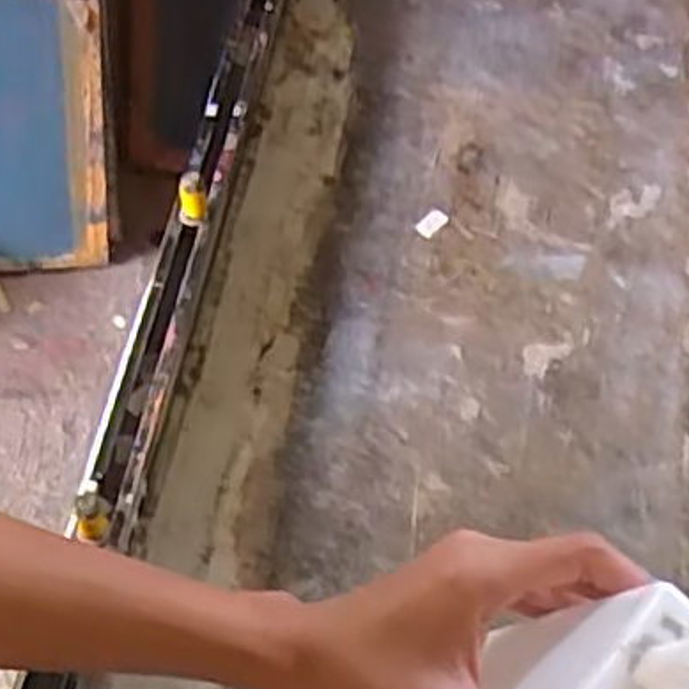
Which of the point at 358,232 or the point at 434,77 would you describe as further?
the point at 434,77

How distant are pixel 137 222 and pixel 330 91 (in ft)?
3.454

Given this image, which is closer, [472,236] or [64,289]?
[472,236]

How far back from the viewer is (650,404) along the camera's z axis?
630 millimetres

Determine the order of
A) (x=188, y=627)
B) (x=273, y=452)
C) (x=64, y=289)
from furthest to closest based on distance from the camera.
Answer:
(x=64, y=289) → (x=273, y=452) → (x=188, y=627)

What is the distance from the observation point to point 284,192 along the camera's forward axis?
0.696 metres

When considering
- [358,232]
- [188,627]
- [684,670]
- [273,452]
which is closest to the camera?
[684,670]

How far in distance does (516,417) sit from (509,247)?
0.395 ft

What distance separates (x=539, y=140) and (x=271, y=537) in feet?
1.113

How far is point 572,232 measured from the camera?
2.273 ft

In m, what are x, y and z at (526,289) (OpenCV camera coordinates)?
(0.112, -0.033, 0.665)

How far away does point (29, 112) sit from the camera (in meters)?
1.400

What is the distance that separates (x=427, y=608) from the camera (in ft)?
1.163

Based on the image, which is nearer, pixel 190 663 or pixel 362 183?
pixel 190 663

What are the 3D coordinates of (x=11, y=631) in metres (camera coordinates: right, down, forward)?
(-0.123, 0.106, 0.376)

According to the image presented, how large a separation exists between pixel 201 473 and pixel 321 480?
6.7 cm

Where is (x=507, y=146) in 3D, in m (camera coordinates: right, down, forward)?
(0.107, -0.131, 0.724)

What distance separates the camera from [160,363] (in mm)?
578

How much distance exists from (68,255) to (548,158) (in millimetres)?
994

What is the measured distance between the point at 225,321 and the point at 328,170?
13.6cm

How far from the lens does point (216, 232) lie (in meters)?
0.647

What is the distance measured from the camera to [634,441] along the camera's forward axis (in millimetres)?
615

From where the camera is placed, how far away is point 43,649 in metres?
0.381
